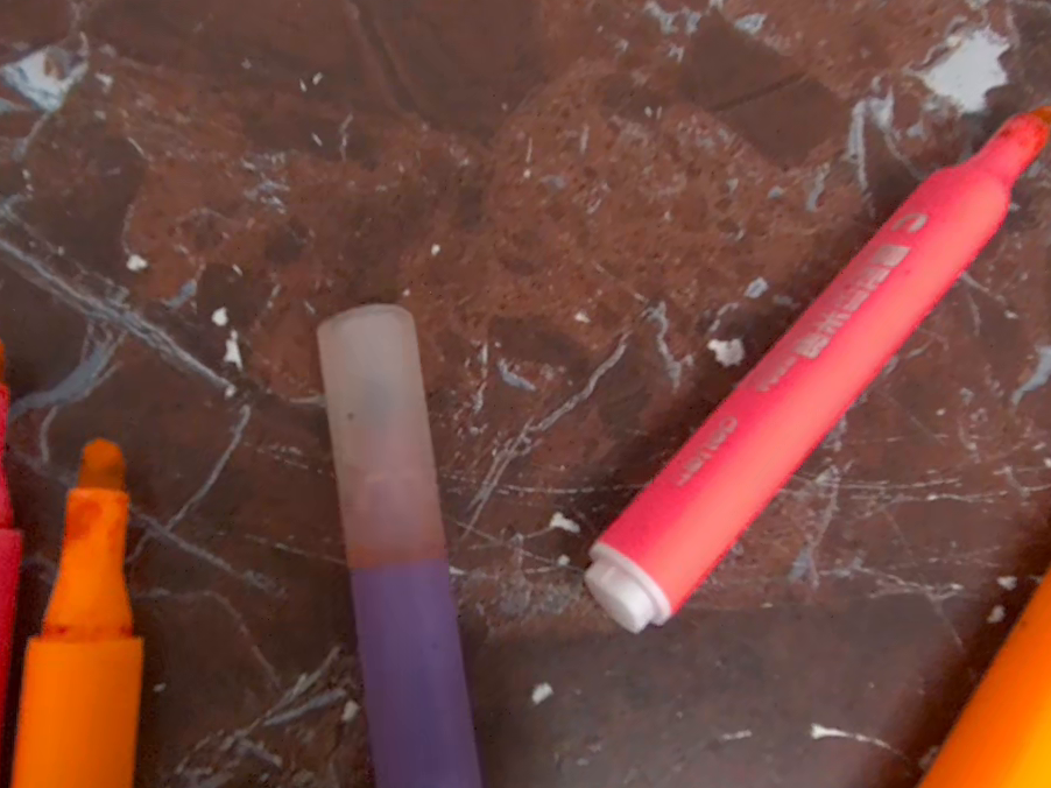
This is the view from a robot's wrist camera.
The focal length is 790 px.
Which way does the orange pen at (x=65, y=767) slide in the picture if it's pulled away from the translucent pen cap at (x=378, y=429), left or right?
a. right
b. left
b
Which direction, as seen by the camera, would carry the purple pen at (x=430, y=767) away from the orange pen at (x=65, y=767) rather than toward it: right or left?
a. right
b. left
a
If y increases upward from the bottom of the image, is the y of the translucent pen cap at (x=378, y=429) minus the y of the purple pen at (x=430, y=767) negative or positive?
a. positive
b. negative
a
